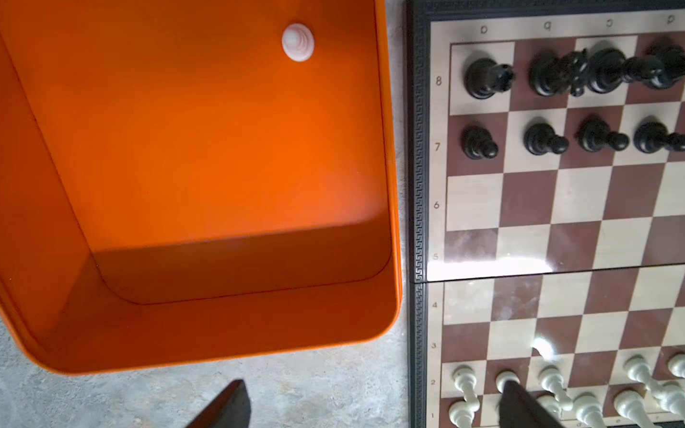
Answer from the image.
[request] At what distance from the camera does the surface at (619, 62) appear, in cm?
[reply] 13.5 cm
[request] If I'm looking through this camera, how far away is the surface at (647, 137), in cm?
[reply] 15.4 cm
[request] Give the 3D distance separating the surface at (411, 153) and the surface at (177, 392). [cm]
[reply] 23.5 cm
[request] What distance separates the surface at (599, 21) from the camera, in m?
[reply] 0.144 m
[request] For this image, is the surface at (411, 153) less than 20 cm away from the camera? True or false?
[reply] true
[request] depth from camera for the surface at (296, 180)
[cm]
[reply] 19.0 cm
